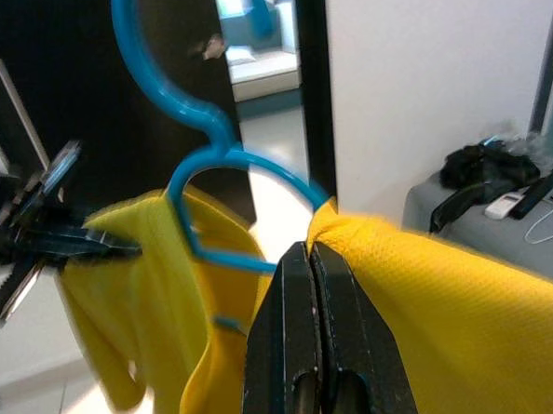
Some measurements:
<question>Find the real distance, not the image one, between the surface at <459, 252> and the surface at <512, 407>. In centimetres, please.</question>
<answer>4.1cm.</answer>
<question>the surface at <332, 222> vs the surface at <447, 211>, which is further away</question>
<answer>The surface at <447, 211>.</answer>
<question>How much greater is the camera distance to the surface at <465, 199> than to the surface at <20, 202> in centimetres?</question>
<answer>68.9cm.</answer>
<question>i need the depth for the surface at <389, 371>
In centimetres, please.</question>
<answer>6.6cm.</answer>
